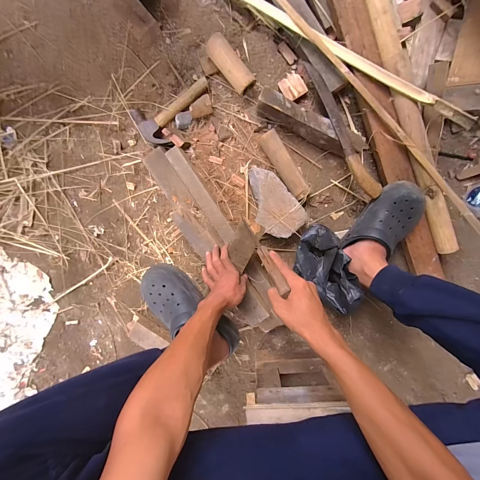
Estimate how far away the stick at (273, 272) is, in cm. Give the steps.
Edges: (257, 246), (287, 296)
Real span ~ 10.4 cm
Span in pixels = sqrt((287 - 257)**2 + (296 - 246)**2) = 58 px
Focal length ~ 250 px
Distance = focal length * real span / span in pixels = 250 * 10.4 / 58 = 44.8 cm
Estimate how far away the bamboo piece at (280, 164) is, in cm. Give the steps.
Edges: (264, 133), (305, 198)
Real span ~ 19.8 cm
Span in pixels = sqrt((305 - 264)**2 + (198 - 133)**2) = 77 px
Distance = focal length * real span / span in pixels = 250 * 19.8 / 77 = 64.3 cm
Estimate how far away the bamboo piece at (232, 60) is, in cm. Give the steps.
Edges: (209, 38), (248, 87)
Real span ~ 15.3 cm
Span in pixels = sqrt((248 - 209)**2 + (87 - 38)**2) = 63 px
Distance = focal length * real span / span in pixels = 250 * 15.3 / 63 = 60.7 cm
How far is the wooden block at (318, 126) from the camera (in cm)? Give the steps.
Edges: (258, 98), (360, 152)
Real span ~ 28.6 cm
Span in pixels = sqrt((360 - 258)**2 + (152 - 98)**2) = 115 px
Distance = focal length * real span / span in pixels = 250 * 28.6 / 115 = 62.2 cm
